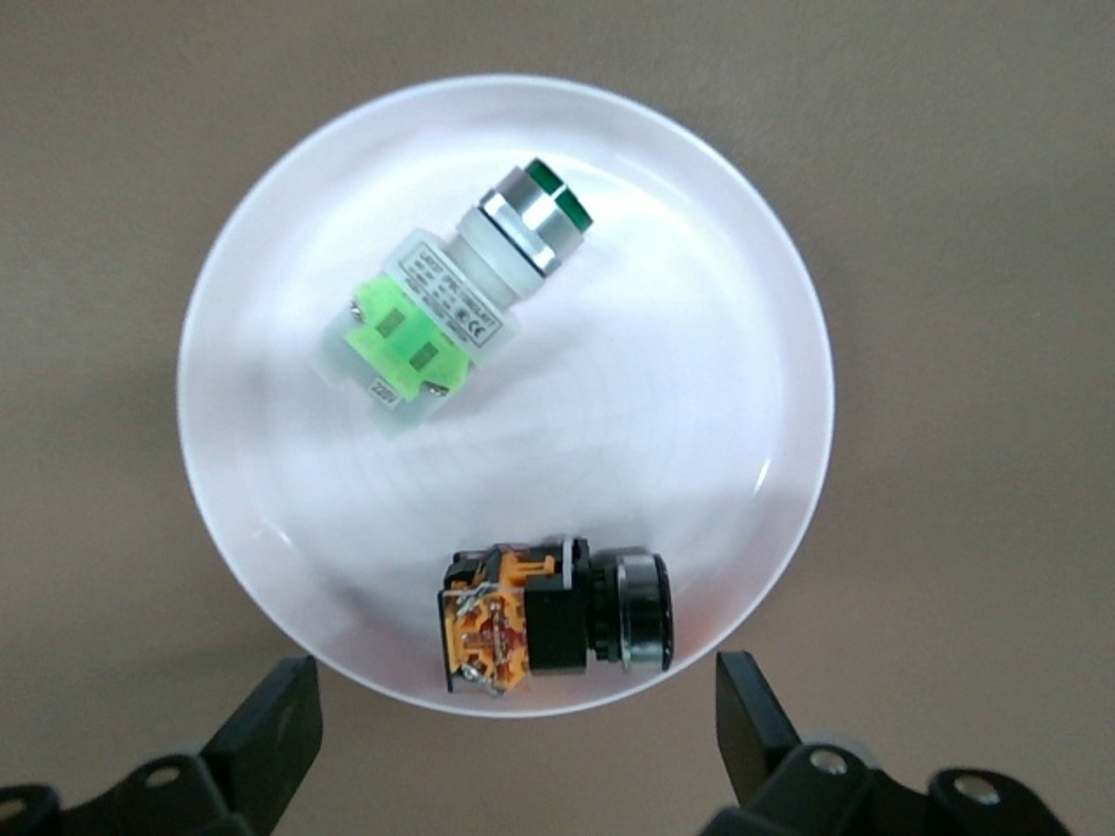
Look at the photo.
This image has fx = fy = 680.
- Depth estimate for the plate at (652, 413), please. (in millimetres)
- 209 millimetres
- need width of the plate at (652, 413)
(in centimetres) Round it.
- 18 centimetres
